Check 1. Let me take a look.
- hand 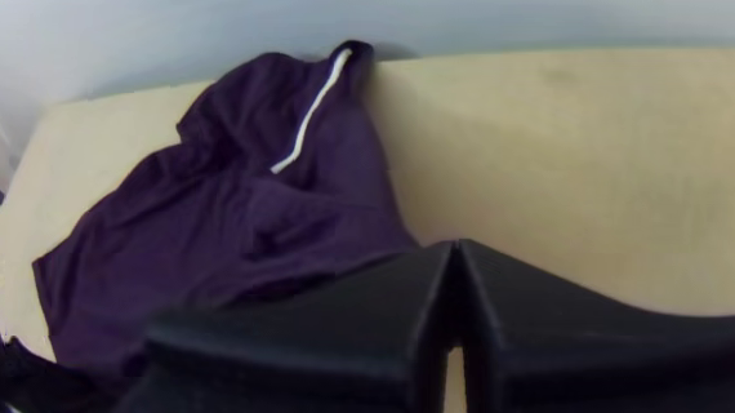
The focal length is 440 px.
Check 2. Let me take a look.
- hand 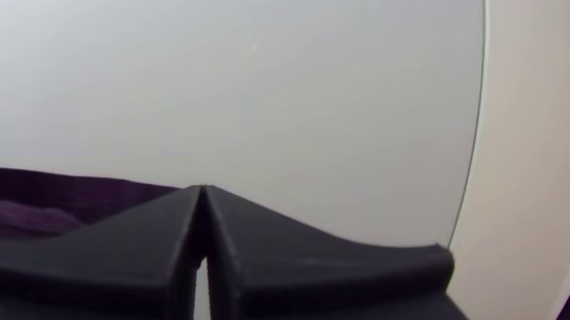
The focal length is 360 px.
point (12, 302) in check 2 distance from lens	1.3 inches
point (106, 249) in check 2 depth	1.9 inches
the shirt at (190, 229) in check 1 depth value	16.7 inches
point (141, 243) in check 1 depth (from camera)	17.2 inches
